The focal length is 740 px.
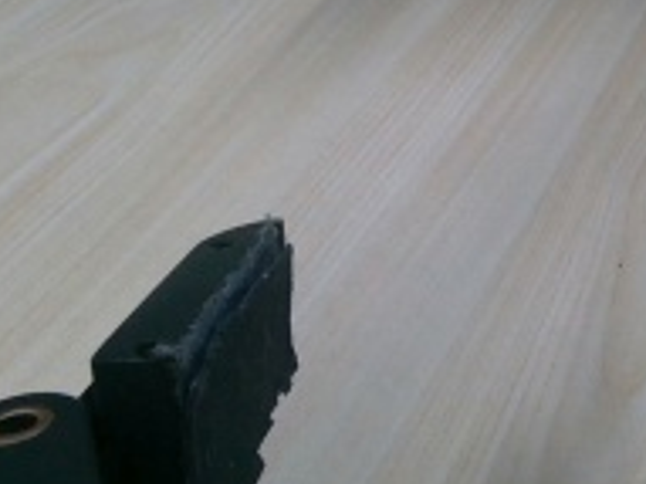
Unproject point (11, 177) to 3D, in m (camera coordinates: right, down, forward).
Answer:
(-0.079, -0.017, 0.209)

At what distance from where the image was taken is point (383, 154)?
0.199m

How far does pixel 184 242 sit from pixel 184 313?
112 mm

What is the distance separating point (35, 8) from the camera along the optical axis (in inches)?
9.88

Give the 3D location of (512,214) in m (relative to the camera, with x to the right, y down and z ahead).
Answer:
(0.048, -0.007, 0.182)

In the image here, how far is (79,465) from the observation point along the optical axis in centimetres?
6.7

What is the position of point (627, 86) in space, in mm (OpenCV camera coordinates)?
(89, -46, 204)

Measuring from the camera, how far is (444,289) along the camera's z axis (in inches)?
6.78

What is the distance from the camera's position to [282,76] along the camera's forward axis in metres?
0.221

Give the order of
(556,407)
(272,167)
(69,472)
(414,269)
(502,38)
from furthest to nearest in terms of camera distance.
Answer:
(502,38) > (272,167) > (414,269) > (556,407) > (69,472)

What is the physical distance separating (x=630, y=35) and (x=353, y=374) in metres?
0.140

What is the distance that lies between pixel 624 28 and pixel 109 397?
0.202m

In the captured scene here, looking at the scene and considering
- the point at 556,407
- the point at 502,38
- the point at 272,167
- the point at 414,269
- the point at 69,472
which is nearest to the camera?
the point at 69,472

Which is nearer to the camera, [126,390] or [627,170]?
[126,390]

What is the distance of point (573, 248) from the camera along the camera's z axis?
6.85 inches

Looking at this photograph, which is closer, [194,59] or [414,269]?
[414,269]

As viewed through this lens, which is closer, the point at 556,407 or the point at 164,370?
the point at 164,370

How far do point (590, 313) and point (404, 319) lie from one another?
0.043 m

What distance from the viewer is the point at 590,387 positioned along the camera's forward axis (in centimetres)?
15.3

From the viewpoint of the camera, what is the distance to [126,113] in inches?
8.61

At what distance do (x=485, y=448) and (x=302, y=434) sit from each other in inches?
1.49

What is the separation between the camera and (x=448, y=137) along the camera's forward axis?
20.0cm

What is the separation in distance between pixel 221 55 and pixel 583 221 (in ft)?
0.392
